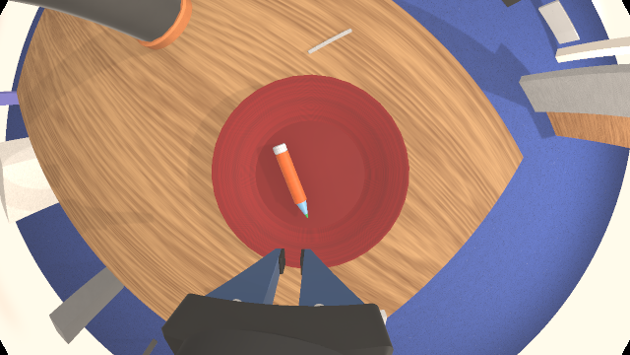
Query: Horizontal alignment with the driver bit requires moving which way, left or right?
Result: To center on the driver bit, the arm must translate right.
Query: Horizontal alignment with the marker requires moving which way, left or right?
Result: To center on the marker, the arm must translate left.
Query: Horizontal alignment with the spot at [372, 224] requires moving which way, left or right?
Result: To center on the spot at [372, 224], the arm must translate right.
Query: Horizontal alignment with the plate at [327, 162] requires moving which way, left or right?
Result: To center on the plate, the arm must translate right.
Query: Horizontal alignment with the spot at [258, 6] requires moving which way, left or right?
Result: To center on the spot at [258, 6], the arm must translate left.
Query: Horizontal alignment with the spot at [411, 66] requires moving which way, left or right?
Result: To center on the spot at [411, 66], the arm must translate right.
Query: Along the approach vector, what's the offset from the TCP to the plate?
Result: Counting only the direction the gripper points, the plate is ahead of the jaw tips by 10.4 cm.
Query: Along the approach direction, how far must the gripper still advance to reach the driver bit?
Result: Projected onto the approach axis, the distance from the fingertips to the driver bit comes to 9.6 cm.
